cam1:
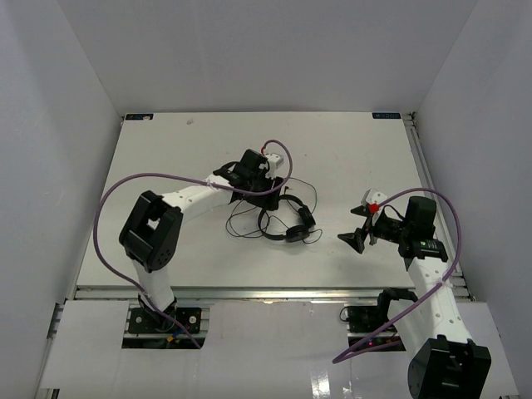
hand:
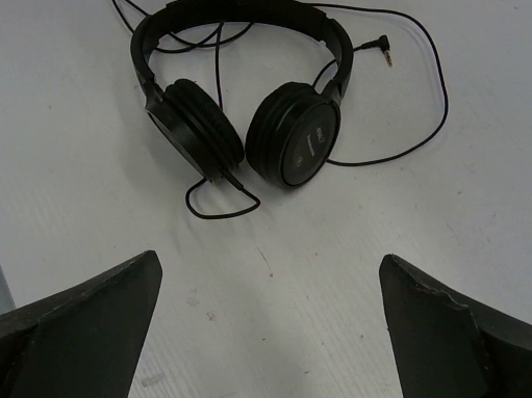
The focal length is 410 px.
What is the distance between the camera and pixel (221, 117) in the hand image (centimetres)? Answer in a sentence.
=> The estimated depth of pixel (221, 117) in the hand image from the camera is 25.6 cm.
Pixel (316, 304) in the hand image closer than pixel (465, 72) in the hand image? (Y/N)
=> Y.
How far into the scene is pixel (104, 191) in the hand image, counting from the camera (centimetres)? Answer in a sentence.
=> Relative to the camera, pixel (104, 191) in the hand image sits at a depth of 29.6 cm.
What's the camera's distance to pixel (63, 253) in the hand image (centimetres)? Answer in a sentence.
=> The distance from the camera to pixel (63, 253) in the hand image is 27.8 cm.
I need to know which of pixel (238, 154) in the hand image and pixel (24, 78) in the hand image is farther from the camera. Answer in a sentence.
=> Seen from the camera, of pixel (238, 154) in the hand image and pixel (24, 78) in the hand image the further one is pixel (24, 78) in the hand image.
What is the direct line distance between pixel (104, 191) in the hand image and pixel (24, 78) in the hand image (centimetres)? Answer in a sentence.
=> A straight line from pixel (104, 191) in the hand image to pixel (24, 78) in the hand image would be 12.1 cm long.
